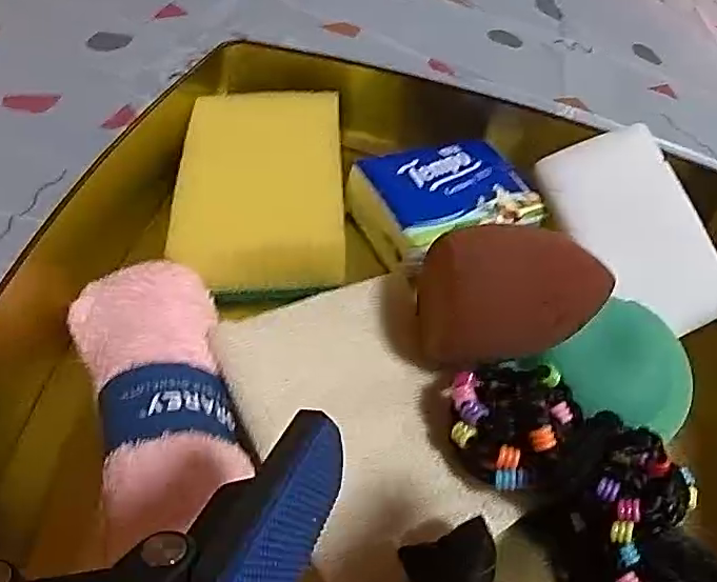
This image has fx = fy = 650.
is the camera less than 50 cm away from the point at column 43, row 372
Yes.
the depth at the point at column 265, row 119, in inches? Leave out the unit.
11.1
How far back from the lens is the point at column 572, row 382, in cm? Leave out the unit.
20.8
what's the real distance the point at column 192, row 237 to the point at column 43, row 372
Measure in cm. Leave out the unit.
7.6
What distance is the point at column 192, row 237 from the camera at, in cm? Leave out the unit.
23.9
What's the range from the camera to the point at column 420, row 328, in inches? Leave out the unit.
8.8
